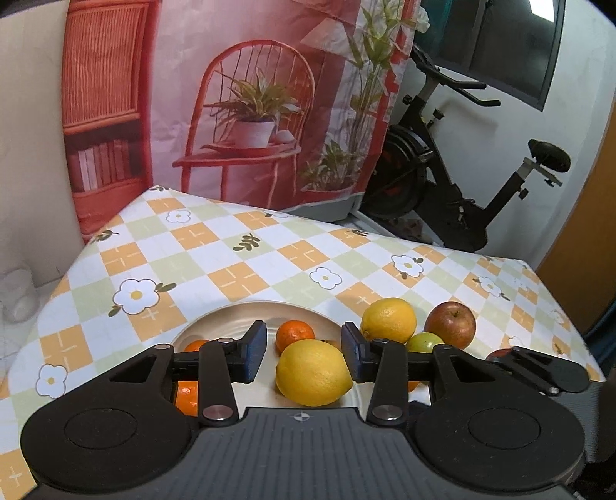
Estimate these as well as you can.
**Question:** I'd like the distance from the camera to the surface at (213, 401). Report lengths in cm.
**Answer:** About 6.5 centimeters

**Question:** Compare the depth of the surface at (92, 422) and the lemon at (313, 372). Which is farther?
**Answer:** The lemon at (313, 372)

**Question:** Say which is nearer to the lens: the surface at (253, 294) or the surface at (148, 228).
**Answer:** The surface at (253, 294)

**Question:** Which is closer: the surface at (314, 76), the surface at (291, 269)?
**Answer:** The surface at (291, 269)

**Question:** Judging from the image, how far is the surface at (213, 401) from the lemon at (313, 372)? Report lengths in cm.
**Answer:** About 14.7 centimeters

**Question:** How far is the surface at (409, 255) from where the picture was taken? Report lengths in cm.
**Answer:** About 47.0 centimeters

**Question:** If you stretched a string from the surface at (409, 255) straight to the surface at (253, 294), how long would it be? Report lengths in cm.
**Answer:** About 28.2 centimeters

